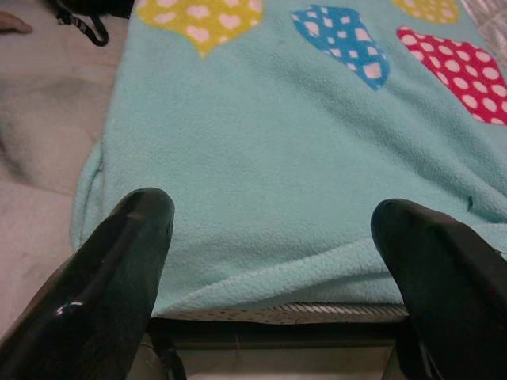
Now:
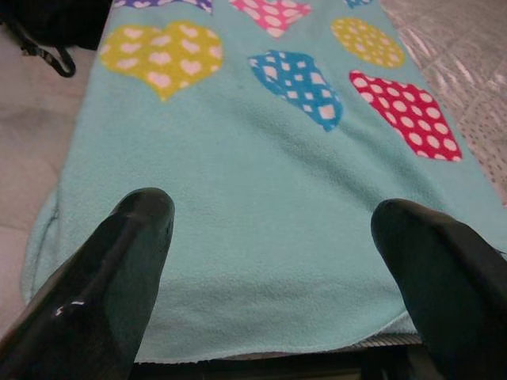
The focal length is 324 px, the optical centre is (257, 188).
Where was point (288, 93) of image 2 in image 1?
[331, 50]
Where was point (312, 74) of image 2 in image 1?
[357, 31]
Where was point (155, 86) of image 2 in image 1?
[194, 41]
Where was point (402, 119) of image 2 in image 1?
[455, 79]
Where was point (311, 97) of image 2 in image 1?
[356, 55]
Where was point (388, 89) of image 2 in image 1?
[440, 47]
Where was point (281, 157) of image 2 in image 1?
[324, 116]
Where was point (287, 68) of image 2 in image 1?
[330, 24]
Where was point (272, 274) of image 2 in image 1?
[316, 233]
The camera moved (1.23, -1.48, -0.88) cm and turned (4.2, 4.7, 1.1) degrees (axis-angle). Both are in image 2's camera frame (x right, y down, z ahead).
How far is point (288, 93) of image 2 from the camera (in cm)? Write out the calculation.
Match in image 1: (331, 50)
Lens distortion: small
With the camera's turn undone = (331, 50) rotated by (-4.2, -4.7, -1.1) degrees = (300, 78)
Disparity in y = 78 − 93 = -15 px
Pixels from centre = 78 − 188 = -110 px
Depth = (focal length × move down − pixels from centre × move ahead) ÷ disparity = (324 × (-1.48) − (-110) × (-0.88)) ÷ (-15) = (-479.52 − 96.8) ÷ (-15) = -576.32 ÷ (-15) = 38.4 cm
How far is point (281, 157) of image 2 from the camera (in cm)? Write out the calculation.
Match in image 1: (324, 116)
Lens distortion: small
With the camera's turn undone = (324, 116) rotated by (-4.2, -4.7, -1.1) degrees = (295, 140)
Disparity in y = 140 − 157 = -17 px
Pixels from centre = 140 − 188 = -48 px
Depth = (focal length × move down − pixels from centre × move ahead) ÷ disparity = (324 × (-1.48) − (-48) × (-0.88)) ÷ (-17) = (-479.52 − 42.24) ÷ (-17) = -521.76 ÷ (-17) = 30.7 cm
